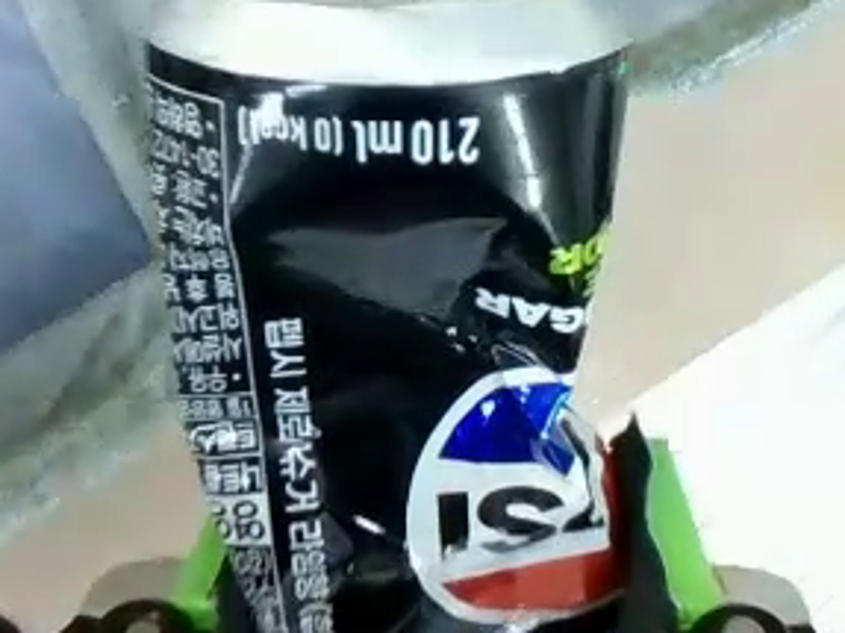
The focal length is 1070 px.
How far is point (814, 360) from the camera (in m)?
0.590
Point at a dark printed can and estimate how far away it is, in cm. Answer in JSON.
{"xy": [390, 128], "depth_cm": 9.5}
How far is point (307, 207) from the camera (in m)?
0.100
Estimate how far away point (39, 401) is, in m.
0.337
